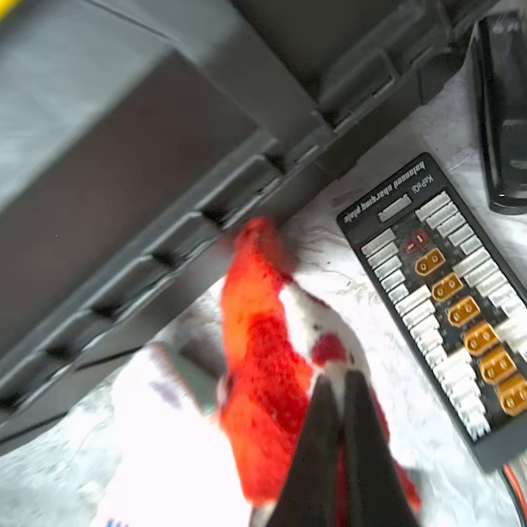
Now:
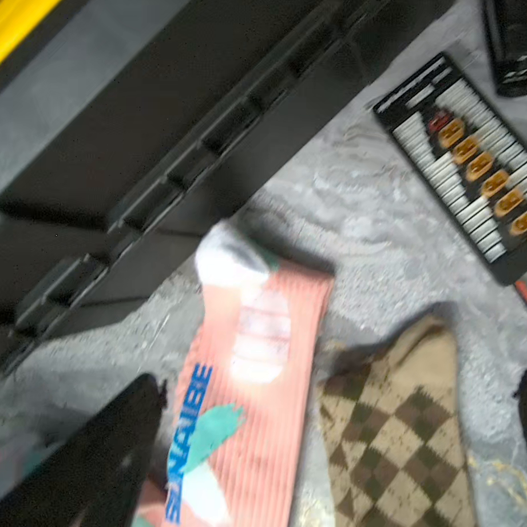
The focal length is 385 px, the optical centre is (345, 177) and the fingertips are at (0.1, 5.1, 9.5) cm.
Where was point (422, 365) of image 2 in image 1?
out of view
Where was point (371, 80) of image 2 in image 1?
[339, 175]
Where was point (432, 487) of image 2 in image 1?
out of view
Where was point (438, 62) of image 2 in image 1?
[417, 166]
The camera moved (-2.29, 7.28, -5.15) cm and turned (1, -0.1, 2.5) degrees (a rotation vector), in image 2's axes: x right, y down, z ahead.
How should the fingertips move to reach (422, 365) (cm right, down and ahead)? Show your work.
Match in image 1: out of view, so can't triangulate
Depth by eye ≈ 23.5 cm
Right of the camera ≈ 4.7 cm
Down from the camera ≈ 10.7 cm
From the fingertips = (right, down, depth) - fingertips = (4.7, 10.7, 23.5) - (0.1, 5.1, 9.5) = (4.6, 5.6, 14.0) cm
If I closed now, would that point be between the fingertips? no
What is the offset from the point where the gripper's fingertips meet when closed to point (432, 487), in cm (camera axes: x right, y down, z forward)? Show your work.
Match in image 1: out of view, so can't triangulate
Depth by eye ≈ 23.0 cm
Right of the camera ≈ 5.3 cm
Down from the camera ≈ 17.3 cm
From the fingertips = (right, down, depth) - fingertips = (5.3, 17.3, 23.0) - (0.1, 5.1, 9.5) = (5.2, 12.2, 13.5) cm
If I closed now, would that point be between the fingertips? no
